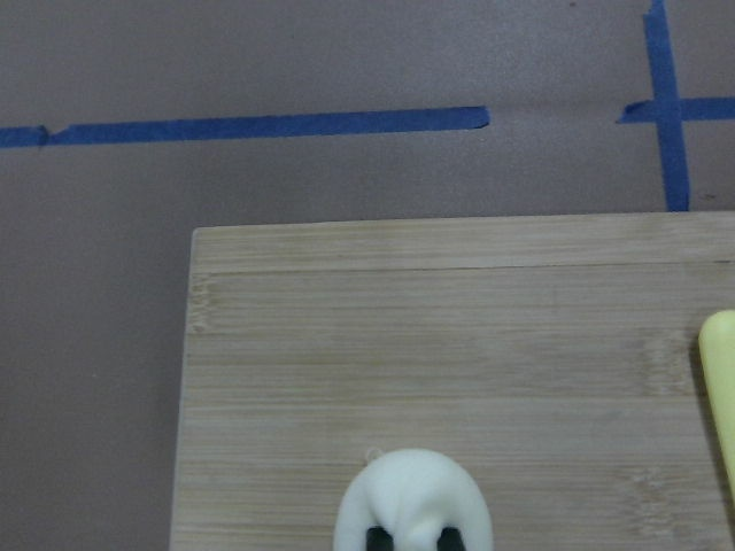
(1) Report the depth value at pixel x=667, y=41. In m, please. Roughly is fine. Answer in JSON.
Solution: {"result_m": 0.22}
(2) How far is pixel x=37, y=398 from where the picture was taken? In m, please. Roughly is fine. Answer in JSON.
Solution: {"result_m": 0.21}
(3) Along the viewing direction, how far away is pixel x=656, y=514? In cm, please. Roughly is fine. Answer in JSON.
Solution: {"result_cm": 17}
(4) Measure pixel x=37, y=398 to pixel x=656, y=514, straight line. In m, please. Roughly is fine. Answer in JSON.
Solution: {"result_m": 0.23}
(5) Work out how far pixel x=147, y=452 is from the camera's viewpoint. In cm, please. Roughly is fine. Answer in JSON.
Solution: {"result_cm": 20}
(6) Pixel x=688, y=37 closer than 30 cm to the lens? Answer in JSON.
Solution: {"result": true}
